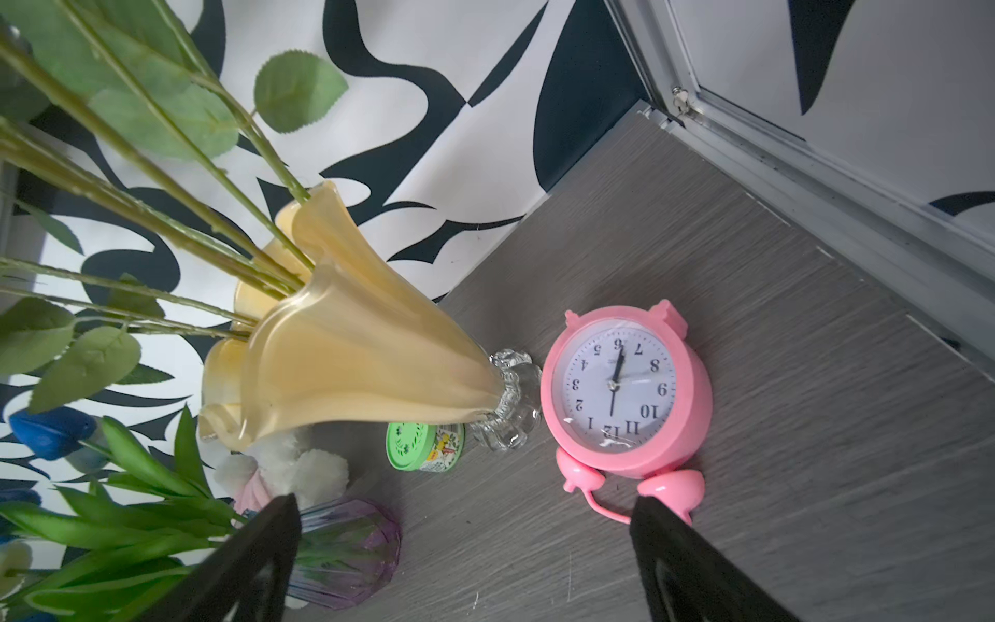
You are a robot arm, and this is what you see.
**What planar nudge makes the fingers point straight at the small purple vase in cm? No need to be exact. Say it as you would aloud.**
thirteen centimetres left and twenty-four centimetres down

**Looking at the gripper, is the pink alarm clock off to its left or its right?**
right

